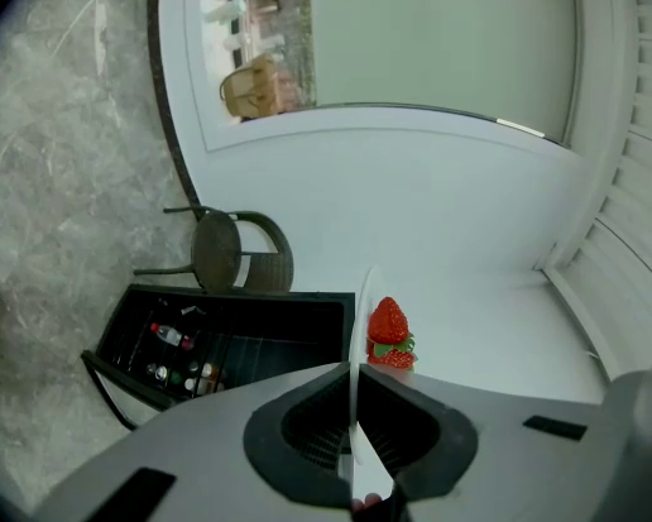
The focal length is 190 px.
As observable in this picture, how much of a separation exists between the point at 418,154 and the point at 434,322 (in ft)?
3.184

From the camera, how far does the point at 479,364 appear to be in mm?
781

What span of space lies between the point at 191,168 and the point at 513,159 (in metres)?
1.852

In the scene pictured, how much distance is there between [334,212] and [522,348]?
1482 millimetres

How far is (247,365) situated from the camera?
71.4 centimetres

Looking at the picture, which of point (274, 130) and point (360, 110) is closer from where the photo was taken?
point (360, 110)

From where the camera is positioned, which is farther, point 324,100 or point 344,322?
point 324,100

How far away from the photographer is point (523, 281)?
1086 mm

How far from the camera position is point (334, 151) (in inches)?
34.43

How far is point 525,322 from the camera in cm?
87.0

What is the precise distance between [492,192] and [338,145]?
36.33 inches

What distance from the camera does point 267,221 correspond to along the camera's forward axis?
3.655 ft

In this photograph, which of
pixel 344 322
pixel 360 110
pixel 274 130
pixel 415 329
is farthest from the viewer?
pixel 415 329

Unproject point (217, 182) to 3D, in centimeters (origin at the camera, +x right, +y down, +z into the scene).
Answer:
(-63.9, -46.0, 103.3)

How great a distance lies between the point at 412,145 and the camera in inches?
31.49

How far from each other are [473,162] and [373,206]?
0.606 m

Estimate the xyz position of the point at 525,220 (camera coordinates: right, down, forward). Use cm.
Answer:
(134.6, -30.7, 89.0)

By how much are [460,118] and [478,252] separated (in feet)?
2.949

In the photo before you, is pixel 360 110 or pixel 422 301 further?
pixel 422 301

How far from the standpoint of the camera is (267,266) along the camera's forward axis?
3.809 feet

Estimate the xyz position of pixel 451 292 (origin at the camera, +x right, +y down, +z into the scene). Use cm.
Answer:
(87.8, 21.7, 115.2)

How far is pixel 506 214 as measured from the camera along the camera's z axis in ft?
2.955

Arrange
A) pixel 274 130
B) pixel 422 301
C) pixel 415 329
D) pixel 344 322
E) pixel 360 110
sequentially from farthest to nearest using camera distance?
pixel 422 301, pixel 415 329, pixel 274 130, pixel 360 110, pixel 344 322
